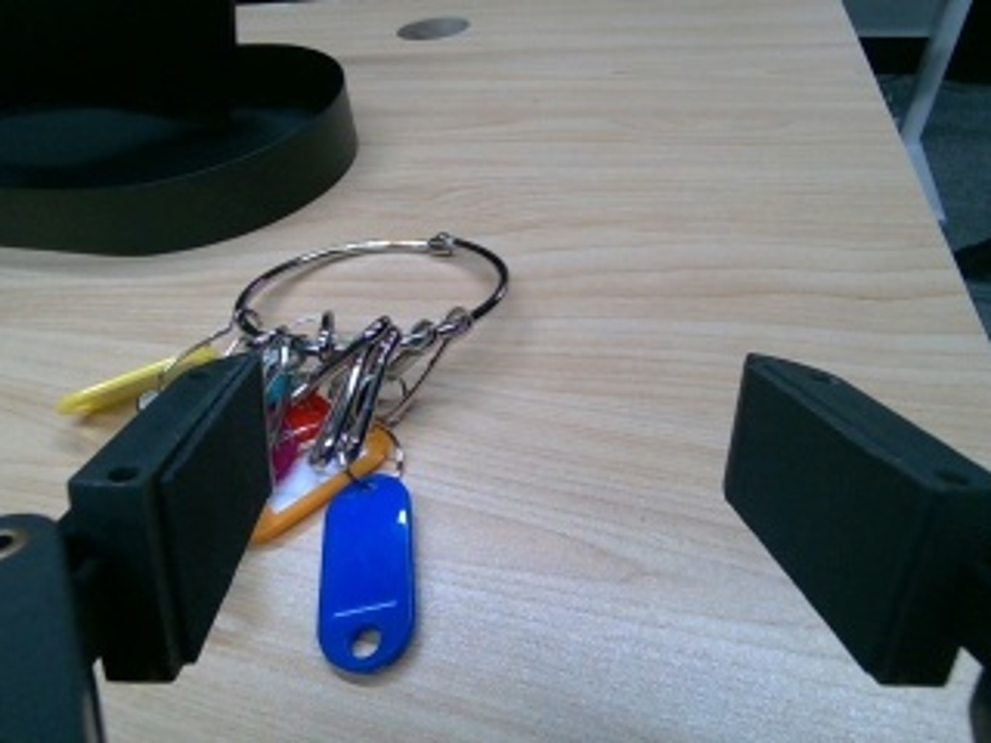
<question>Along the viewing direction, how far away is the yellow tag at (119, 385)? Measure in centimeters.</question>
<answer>About 19.1cm</answer>
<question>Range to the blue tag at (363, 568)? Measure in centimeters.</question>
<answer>About 14.8cm</answer>
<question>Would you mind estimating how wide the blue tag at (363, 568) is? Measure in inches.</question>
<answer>About 0.9in</answer>
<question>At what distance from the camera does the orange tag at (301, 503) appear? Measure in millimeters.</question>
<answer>About 165mm</answer>
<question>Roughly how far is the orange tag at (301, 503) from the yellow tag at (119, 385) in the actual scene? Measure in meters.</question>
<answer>About 0.069m</answer>
